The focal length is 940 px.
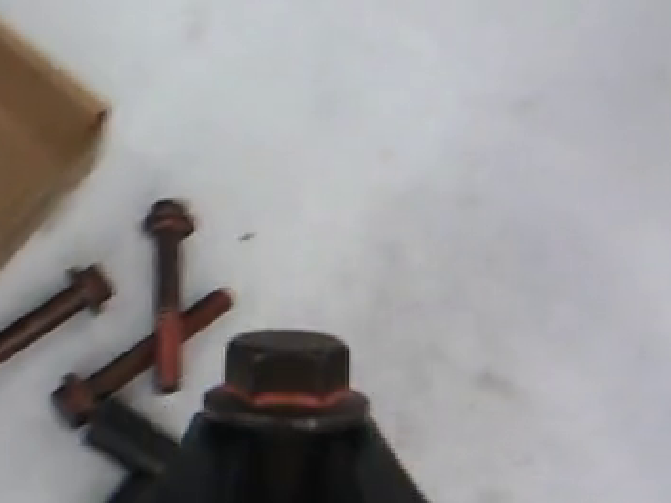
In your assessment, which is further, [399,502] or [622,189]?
[622,189]

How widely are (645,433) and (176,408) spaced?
0.193 meters

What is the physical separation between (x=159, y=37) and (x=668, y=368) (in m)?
0.257

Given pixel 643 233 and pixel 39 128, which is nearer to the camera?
pixel 39 128

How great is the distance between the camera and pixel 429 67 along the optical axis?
0.429 metres

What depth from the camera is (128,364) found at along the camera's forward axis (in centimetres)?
33.3

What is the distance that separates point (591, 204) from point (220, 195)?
0.551 feet

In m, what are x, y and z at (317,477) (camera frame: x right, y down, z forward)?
(-0.002, 0.025, 0.107)

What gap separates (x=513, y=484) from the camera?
0.373 meters

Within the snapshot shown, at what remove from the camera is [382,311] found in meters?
0.381

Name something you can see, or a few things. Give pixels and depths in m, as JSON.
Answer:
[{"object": "bolt", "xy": [283, 374], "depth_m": 0.109}]

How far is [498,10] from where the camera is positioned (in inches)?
17.75

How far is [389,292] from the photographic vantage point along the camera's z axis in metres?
0.385

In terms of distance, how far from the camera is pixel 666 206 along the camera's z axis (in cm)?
43.9

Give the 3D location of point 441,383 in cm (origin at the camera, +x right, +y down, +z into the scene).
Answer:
(4.2, 5.2, 37.8)

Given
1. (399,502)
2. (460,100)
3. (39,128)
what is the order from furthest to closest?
(460,100) → (39,128) → (399,502)

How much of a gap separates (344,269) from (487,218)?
0.071 meters

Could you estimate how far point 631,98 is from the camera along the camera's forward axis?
1.492 feet
